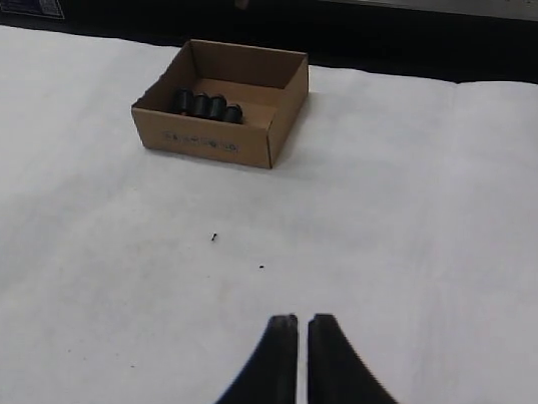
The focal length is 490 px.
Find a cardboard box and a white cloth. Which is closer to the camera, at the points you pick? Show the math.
Cardboard box: at (264, 80), depth ≈ 59.5 cm
White cloth: at (441, 215), depth ≈ 45.7 cm
Depths: 45.7 < 59.5
Closer: white cloth
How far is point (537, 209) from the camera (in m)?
0.460
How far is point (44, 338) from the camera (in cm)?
38.5
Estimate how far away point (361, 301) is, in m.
0.402
